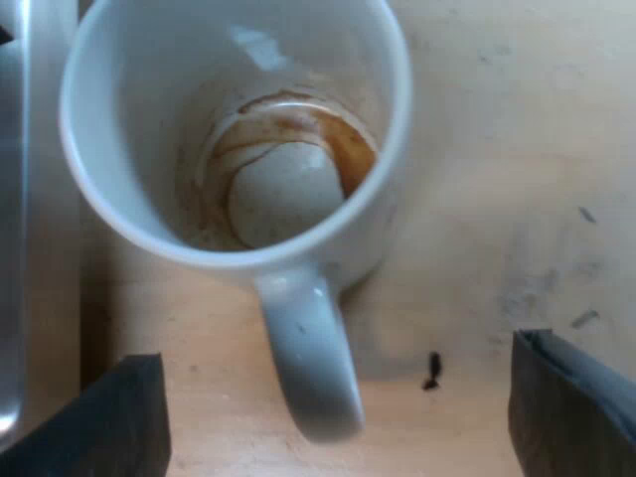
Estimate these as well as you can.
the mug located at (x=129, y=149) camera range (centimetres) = 16.1
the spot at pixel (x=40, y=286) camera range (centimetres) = 18.6
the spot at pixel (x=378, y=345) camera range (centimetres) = 21.6
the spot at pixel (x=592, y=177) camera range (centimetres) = 22.1
